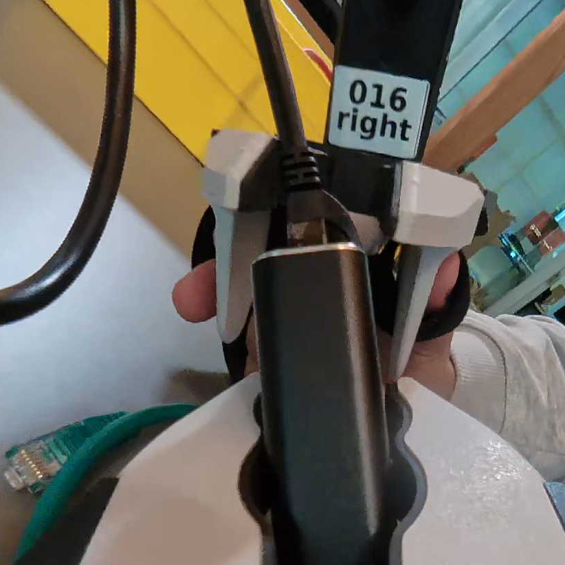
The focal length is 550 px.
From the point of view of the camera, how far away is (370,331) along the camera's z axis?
0.098m

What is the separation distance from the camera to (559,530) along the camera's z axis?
0.235 ft

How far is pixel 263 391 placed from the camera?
0.323ft

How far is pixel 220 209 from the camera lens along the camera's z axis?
0.152 meters

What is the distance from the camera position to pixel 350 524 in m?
0.086

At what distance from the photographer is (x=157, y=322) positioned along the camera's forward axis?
0.807ft

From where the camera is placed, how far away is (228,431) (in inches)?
4.03
